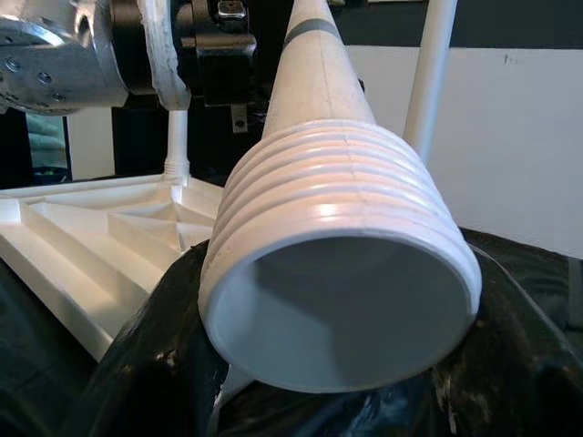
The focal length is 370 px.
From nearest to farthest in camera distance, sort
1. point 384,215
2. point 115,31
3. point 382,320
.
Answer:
point 384,215 < point 382,320 < point 115,31

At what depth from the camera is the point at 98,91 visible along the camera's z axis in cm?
17.7

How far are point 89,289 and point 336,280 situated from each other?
33.7 centimetres

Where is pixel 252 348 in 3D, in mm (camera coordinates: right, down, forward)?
(-8, 27, 73)

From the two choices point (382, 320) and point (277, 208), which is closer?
point (277, 208)

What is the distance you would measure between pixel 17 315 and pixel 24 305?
0.014 metres

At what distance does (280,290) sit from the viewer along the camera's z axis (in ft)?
0.280

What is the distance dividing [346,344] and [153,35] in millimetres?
151

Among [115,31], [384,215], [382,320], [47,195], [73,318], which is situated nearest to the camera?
[384,215]

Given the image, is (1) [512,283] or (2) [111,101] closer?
(1) [512,283]

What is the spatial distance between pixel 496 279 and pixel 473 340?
0.038 feet

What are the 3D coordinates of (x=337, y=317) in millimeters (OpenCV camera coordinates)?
(10, 23, 83)

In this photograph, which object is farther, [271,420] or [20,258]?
[20,258]

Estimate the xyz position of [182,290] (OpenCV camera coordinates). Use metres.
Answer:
(-0.020, 0.014, 0.067)

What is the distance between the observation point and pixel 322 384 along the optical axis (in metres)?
0.075

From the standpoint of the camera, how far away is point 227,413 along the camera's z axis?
0.220 m

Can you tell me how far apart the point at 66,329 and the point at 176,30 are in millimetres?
275

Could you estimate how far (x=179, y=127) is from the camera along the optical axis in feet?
1.892

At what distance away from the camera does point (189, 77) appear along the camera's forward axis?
17.2cm

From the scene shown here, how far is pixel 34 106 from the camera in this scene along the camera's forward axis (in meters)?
0.180

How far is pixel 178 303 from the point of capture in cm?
6.5

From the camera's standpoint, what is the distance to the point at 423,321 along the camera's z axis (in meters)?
0.071

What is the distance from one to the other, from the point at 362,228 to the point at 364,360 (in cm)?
3.8
